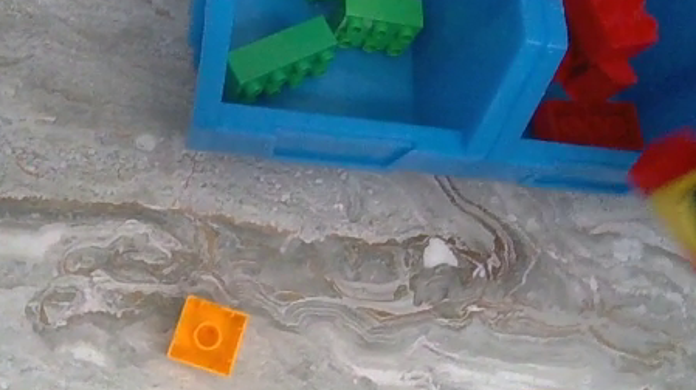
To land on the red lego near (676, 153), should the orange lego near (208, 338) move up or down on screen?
up
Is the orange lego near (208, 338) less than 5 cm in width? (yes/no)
yes
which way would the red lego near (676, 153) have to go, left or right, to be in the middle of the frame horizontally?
left
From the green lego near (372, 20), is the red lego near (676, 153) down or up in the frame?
down
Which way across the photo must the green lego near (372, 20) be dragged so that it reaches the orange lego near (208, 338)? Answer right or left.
left
